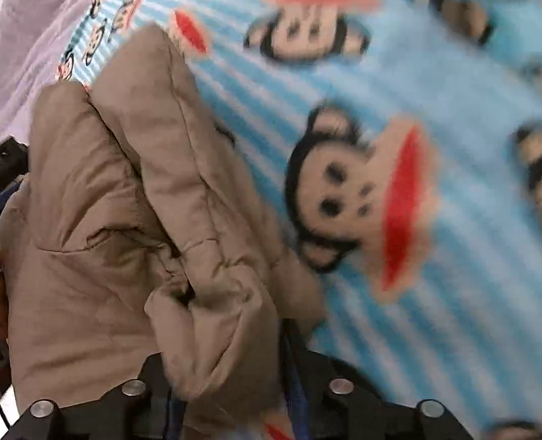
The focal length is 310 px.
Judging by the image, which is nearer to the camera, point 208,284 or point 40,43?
point 208,284

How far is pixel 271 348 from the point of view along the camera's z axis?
10.1 cm

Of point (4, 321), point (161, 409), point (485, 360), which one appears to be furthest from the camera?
point (4, 321)

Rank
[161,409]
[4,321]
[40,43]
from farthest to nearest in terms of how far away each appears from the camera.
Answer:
1. [40,43]
2. [4,321]
3. [161,409]

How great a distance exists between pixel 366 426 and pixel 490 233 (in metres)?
0.088

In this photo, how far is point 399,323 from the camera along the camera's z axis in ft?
0.395

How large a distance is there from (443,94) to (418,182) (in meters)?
0.043

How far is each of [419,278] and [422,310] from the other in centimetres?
1.4

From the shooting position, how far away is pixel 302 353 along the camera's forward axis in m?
0.095

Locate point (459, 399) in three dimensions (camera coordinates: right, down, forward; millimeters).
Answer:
(84, 72, 99)

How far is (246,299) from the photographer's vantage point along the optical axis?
0.319ft

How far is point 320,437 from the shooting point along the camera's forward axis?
63 millimetres

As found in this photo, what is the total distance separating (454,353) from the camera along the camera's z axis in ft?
0.344

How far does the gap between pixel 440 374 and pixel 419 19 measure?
0.537 ft

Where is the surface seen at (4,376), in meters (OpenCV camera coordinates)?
(-0.178, 0.102, 0.133)

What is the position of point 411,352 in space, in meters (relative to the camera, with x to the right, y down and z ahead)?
(0.062, 0.054, 0.115)

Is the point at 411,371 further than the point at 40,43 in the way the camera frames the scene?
No

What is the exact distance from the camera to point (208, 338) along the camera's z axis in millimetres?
91

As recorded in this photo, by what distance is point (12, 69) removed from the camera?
0.709 meters

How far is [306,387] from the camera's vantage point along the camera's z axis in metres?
0.079

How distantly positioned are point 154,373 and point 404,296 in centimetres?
10.1

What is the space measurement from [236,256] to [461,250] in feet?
0.294

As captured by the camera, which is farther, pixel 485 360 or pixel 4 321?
pixel 4 321
